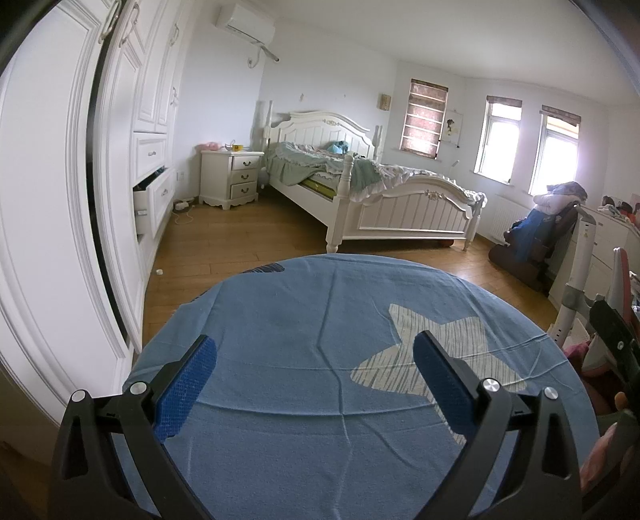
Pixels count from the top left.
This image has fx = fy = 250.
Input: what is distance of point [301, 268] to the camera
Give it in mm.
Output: Somewhere near 352 mm.
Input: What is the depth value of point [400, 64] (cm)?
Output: I'd say 305.2 cm.
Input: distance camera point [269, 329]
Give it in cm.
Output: Approximately 24.4 cm.
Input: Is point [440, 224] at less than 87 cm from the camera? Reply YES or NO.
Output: NO
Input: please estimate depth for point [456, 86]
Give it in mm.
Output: Approximately 2851 mm.
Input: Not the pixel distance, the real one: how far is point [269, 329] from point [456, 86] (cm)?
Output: It comes to 480.9 cm.
